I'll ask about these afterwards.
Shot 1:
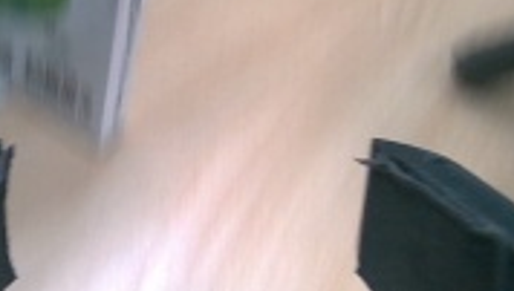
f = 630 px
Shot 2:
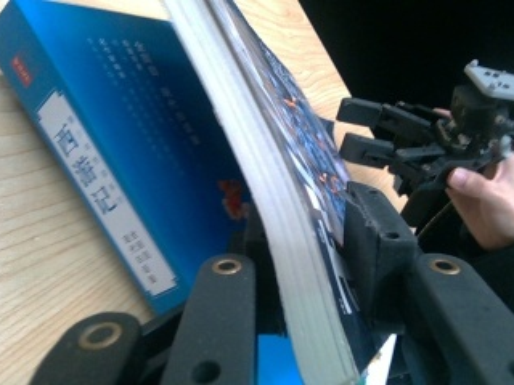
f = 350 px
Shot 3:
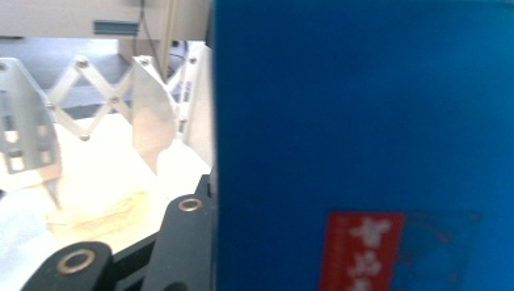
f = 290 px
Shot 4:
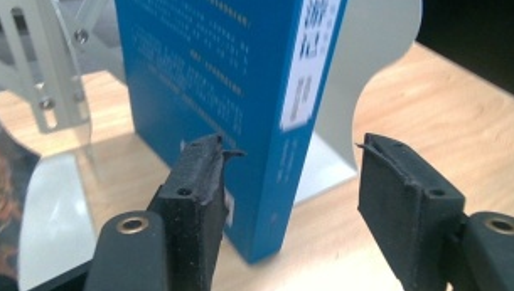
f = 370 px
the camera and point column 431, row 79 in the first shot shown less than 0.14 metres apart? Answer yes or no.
No

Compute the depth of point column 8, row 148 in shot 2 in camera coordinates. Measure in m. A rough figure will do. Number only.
0.15

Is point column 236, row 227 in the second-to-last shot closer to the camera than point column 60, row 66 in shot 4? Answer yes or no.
Yes

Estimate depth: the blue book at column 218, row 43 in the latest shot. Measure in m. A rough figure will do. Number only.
0.18

